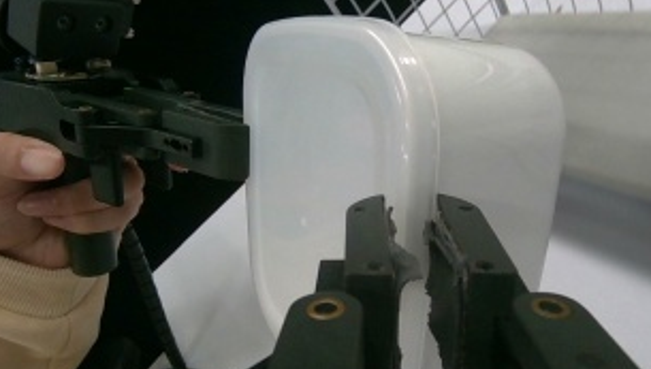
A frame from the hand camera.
Input: camera to the surface at x=348, y=28 distance pls
1: 51.8 in 2: 5.1 in 3: 23.9 in 4: 11.0 in
Output: 2
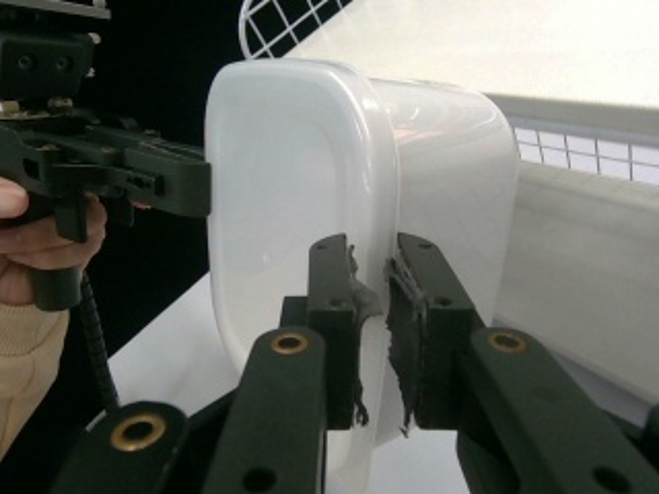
Input: camera to the surface at x=404, y=223 distance pls
1: 9.5 in 2: 5.3 in
Output: 2
